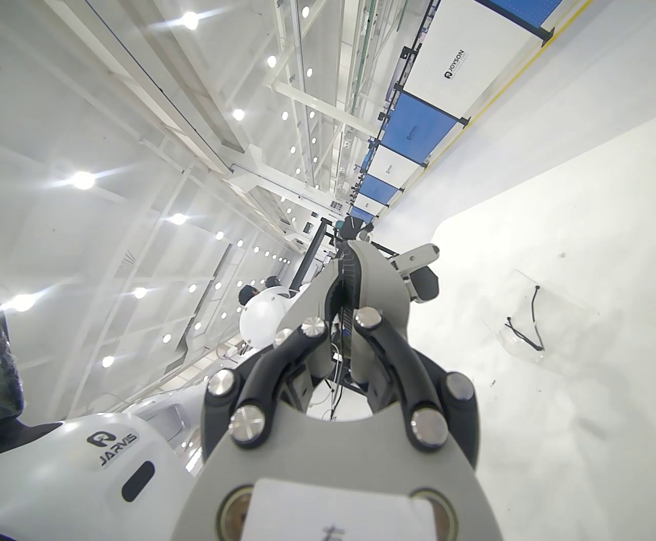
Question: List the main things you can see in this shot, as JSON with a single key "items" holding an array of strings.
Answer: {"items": ["grey and black robot gripper", "clear glasses with dark temples", "white work surface", "white robot body part with JARVIS lettering", "blue and white partition panels", "ceiling lights", "ceiling beams", "yellow floor line"]}

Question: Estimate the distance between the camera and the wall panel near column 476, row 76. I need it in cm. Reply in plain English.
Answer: Along the camera's viewing axis, the wall panel near column 476, row 76 is 271.3 cm out.

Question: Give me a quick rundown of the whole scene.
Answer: A grey and black gripper fills the middle of a wide-angle view, over a white surface with a pair of clear glasses lying on it. A white robot part marked JARVIS is at the lower left. Behind is a big, bright indoor hall with rows of ceiling lights and a line of blue and white panels.

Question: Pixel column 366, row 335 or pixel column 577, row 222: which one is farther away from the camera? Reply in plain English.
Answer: Comparing how far pixel column 366, row 335 and pixel column 577, row 222 are from the camera, the farther is pixel column 577, row 222.

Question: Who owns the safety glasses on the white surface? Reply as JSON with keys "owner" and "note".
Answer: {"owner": null, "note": "Can't tell from the photo who the glasses belong to."}

